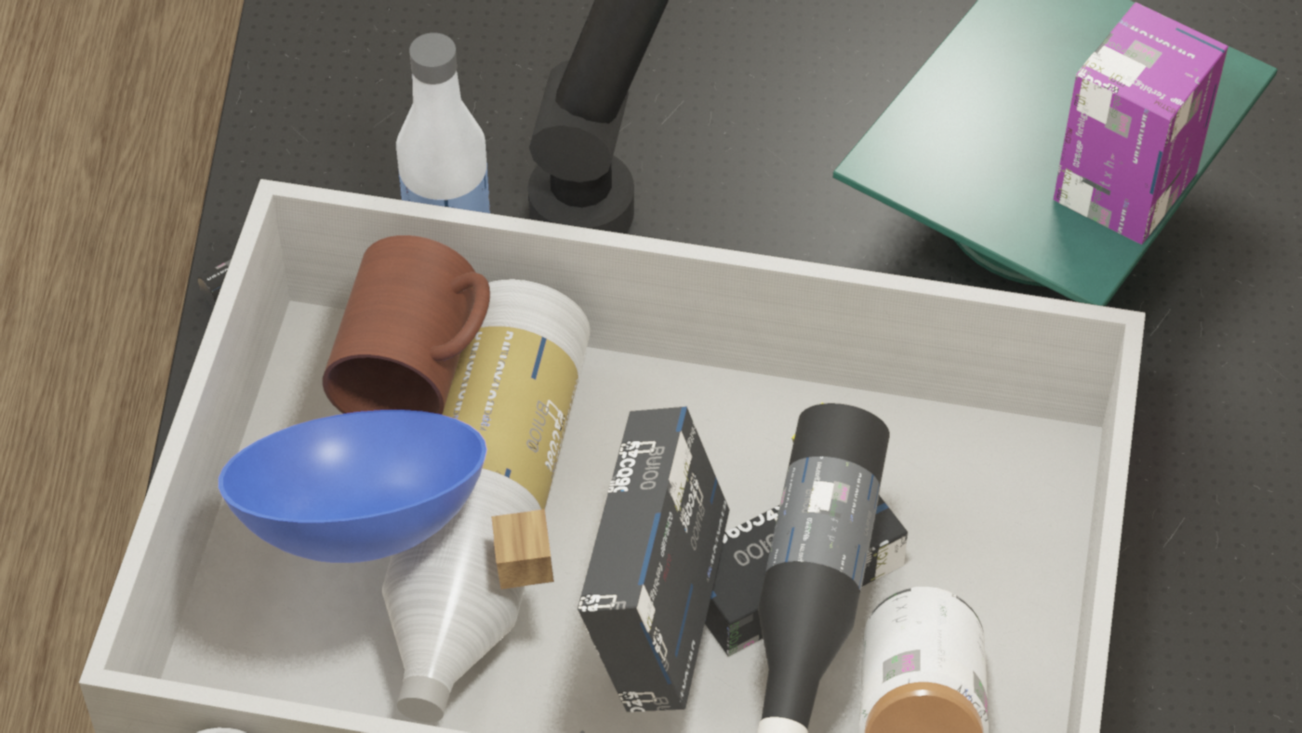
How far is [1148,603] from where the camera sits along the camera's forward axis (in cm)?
183.9

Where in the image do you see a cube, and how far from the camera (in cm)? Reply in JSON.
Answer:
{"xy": [522, 549], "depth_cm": 172.5}

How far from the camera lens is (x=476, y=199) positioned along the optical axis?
6.267ft

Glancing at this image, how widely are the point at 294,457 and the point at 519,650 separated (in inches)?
7.57

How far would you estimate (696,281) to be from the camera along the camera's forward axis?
187.6 cm

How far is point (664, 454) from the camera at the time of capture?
5.691 feet

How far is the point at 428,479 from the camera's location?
5.882 feet

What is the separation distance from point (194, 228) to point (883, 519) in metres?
1.34

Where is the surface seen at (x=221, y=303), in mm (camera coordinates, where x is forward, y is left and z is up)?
(1833, 282, 41)

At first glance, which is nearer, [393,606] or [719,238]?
[393,606]

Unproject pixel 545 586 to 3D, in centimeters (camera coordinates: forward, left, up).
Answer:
(184.1, 7.0, -14.5)

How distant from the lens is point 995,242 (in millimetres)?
1894

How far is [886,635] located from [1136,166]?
365 mm

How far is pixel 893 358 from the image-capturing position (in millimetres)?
1903

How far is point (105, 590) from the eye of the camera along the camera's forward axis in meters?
2.71

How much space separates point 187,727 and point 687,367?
1.507 ft

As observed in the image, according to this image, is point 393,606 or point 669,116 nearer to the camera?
point 393,606
